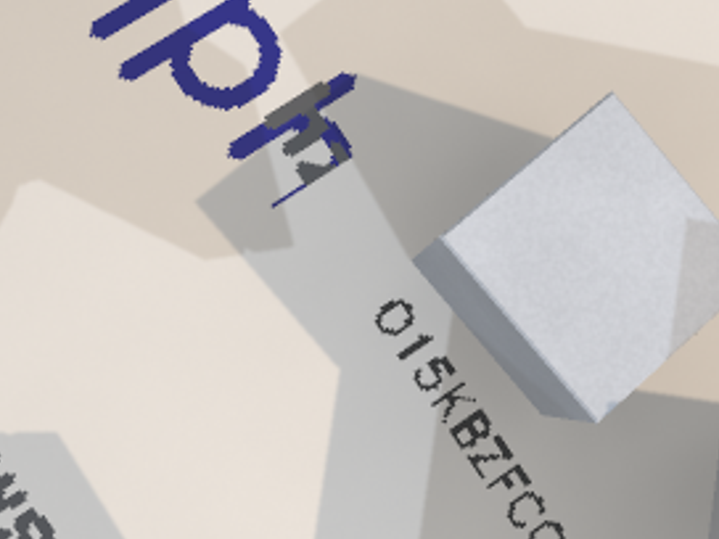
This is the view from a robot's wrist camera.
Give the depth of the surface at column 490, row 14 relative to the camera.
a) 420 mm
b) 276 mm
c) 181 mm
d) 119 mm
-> c) 181 mm
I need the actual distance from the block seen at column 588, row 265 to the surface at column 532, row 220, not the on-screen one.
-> 9 mm
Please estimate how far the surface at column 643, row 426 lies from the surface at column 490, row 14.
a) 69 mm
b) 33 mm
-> a) 69 mm
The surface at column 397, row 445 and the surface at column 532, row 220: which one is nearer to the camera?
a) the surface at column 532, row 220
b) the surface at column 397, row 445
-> a) the surface at column 532, row 220
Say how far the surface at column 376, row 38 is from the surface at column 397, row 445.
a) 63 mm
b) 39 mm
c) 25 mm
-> a) 63 mm
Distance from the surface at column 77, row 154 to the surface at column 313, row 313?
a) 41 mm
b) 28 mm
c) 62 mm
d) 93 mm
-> a) 41 mm
